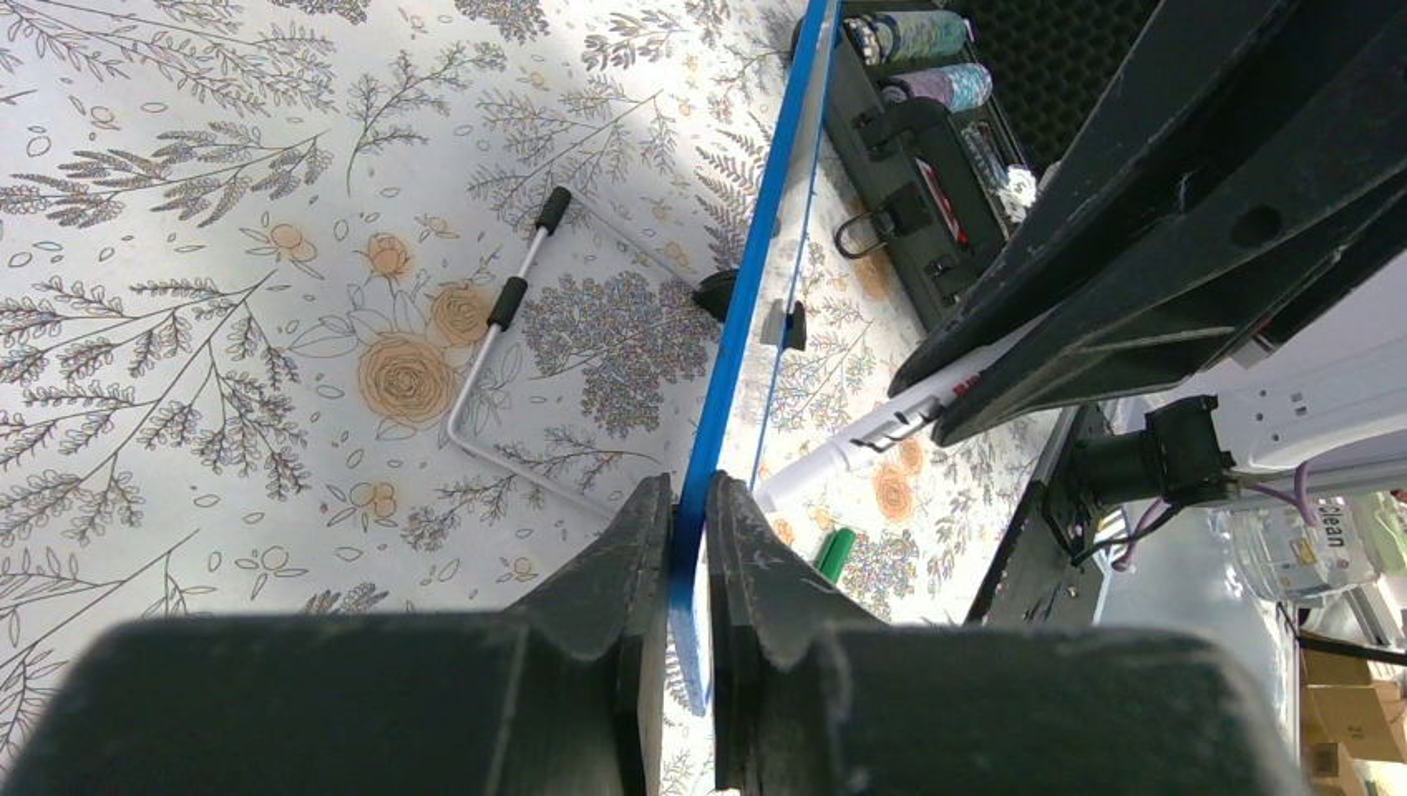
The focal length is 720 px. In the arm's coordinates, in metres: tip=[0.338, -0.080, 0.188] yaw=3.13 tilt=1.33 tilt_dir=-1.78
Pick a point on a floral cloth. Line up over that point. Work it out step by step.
Floral cloth: pixel (286, 161)
Where the gripper would land: (422, 589)
Gap right in the picture ≈ -0.082 m
Gap up in the picture ≈ 0.162 m
Picture right, in the arm's axes = (cos(yaw), sin(yaw)) = (cos(3.13), sin(3.13)) = (-1.000, 0.012)
Picture up, in the arm's axes = (-sin(yaw), cos(yaw)) = (-0.012, -1.000)
Move = gap right · picture right + gap up · picture up = -0.082 · (-1.000, 0.012) + 0.162 · (-0.012, -1.000) = (0.080, -0.163) m
New position = tip + move = (0.338, -0.080) + (0.080, -0.163) = (0.418, -0.243) m
Distance to move = √(0.080² + (-0.163)²) = 0.182 m
Lined up before moving (within 0.02 m)? 0.182 ≥ 0.02, so no
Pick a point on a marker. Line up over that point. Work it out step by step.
Marker: pixel (896, 422)
Where the gripper would land: (422, 589)
Gap right in the picture ≈ 0.049 m
Gap up in the picture ≈ 0.023 m
Picture right, in the arm's axes = (cos(yaw), sin(yaw)) = (cos(3.13), sin(3.13)) = (-1.000, 0.012)
Picture up, in the arm's axes = (-sin(yaw), cos(yaw)) = (-0.012, -1.000)
Move = gap right · picture right + gap up · picture up = 0.049 · (-1.000, 0.012) + 0.023 · (-0.012, -1.000) = (-0.049, -0.022) m
New position = tip + move = (0.338, -0.080) + (-0.049, -0.022) = (0.289, -0.102) m
Distance to move = √((-0.049)² + (-0.022)²) = 0.054 m
Lined up before moving (within 0.02 m)? 0.054 ≥ 0.02, so no
